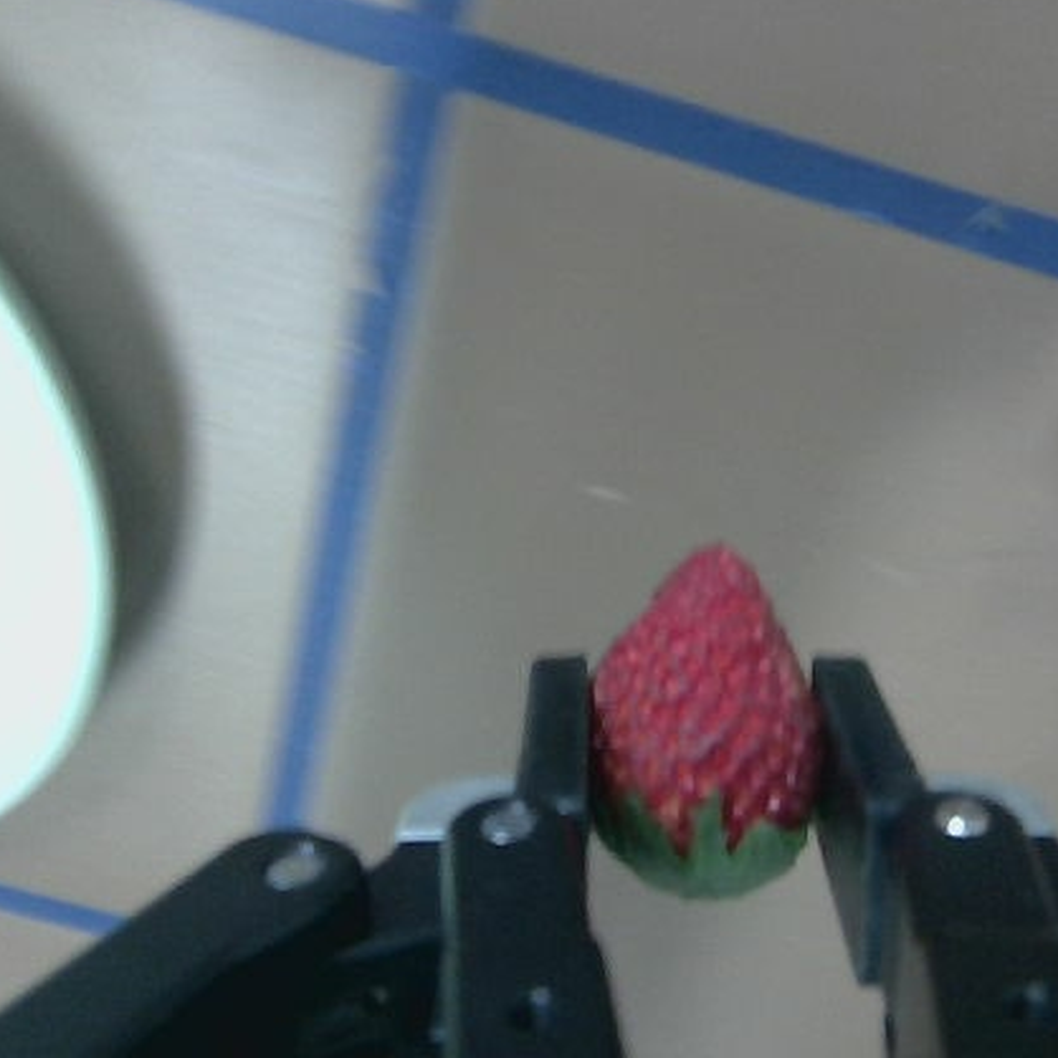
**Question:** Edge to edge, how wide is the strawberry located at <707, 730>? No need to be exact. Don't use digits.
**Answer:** Twenty-seven millimetres

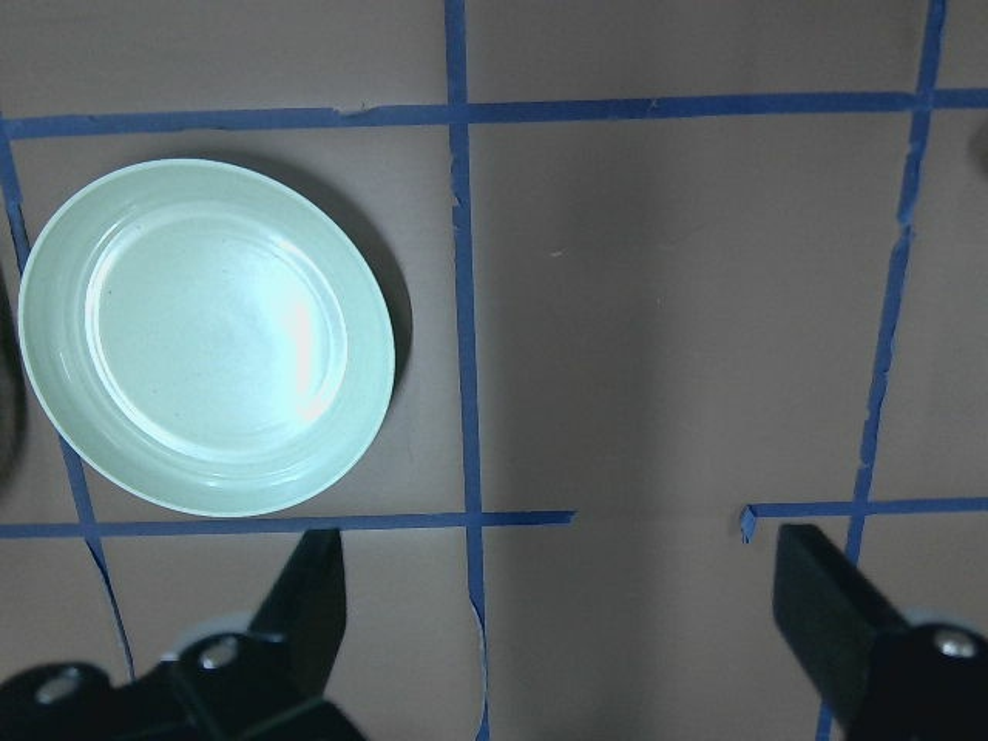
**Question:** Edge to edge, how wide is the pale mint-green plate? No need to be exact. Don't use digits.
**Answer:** One hundred ninety-six millimetres

